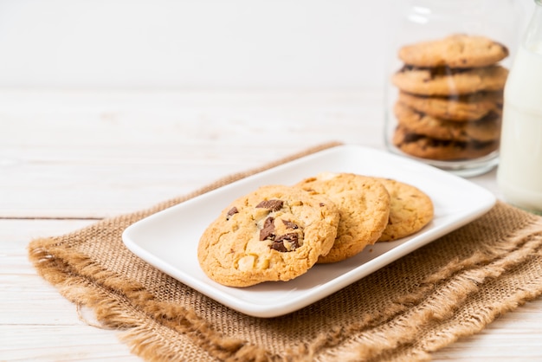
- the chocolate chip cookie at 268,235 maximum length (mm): 76
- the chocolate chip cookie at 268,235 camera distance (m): 0.526
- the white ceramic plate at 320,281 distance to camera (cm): 53.2
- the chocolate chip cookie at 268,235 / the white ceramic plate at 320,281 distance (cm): 3.6
